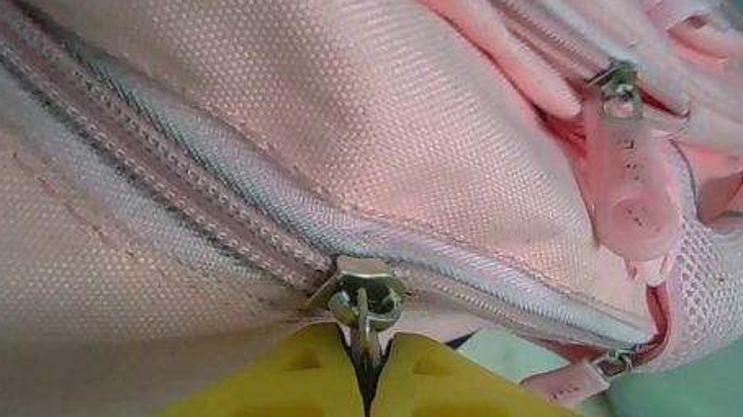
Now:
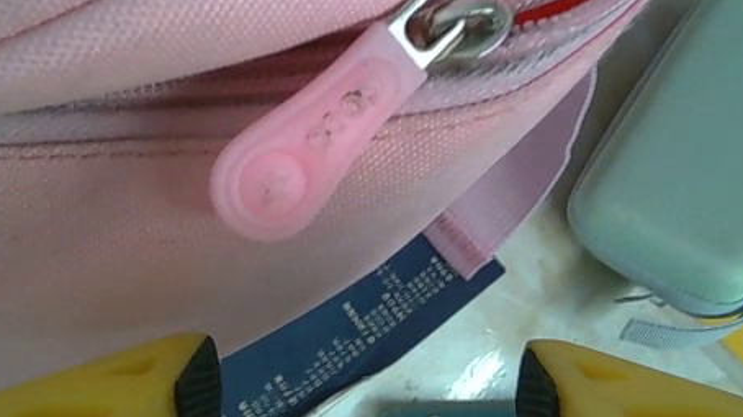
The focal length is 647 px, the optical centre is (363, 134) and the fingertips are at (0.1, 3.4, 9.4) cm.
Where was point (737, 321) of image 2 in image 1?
out of view
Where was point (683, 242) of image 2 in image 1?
[720, 416]
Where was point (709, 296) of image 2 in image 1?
out of view
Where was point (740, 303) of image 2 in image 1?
out of view
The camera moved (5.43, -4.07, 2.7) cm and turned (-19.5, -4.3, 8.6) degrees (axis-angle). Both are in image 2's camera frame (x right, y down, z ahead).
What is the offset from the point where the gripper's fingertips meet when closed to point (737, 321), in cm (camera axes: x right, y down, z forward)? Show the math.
In image 1: out of view, so can't triangulate
Depth by eye ≈ 23.4 cm
Right of the camera ≈ 13.7 cm
Down from the camera ≈ 6.9 cm
From the fingertips = (right, down, depth) − fingertips = (13.7, 6.9, 23.4) − (0.1, 3.4, 9.4) = (13.6, 3.5, 14.0) cm
Would closing now pinch that exact spot? no
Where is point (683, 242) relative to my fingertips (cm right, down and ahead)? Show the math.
In image 1: (720, 416)
Lens distortion: small
Without the rotation = (720, 416) rotated by (19.5, 4.3, -8.6) degrees = (779, 130)
Shift in y = 130 − 242 = -112 px
Pixels from centre = 130 − 134 = -4 px
Depth = (focal length × move down − pixels from centre × move ahead) / shift = (647 × (-4.07) − (-4) × 2.7) / (-112) = (-2633.29 − (-10.8)) / (-112) = -2622.49 / (-112) = 23.4 cm
Right of the camera ≈ 11.7 cm
Down from the camera ≈ 4.0 cm
From the fingertips = (right, down, depth) − fingertips = (11.7, 4.0, 23.4) − (0.1, 3.4, 9.4) = (11.6, 0.6, 14.0) cm
Would closing now pinch that exact spot? no
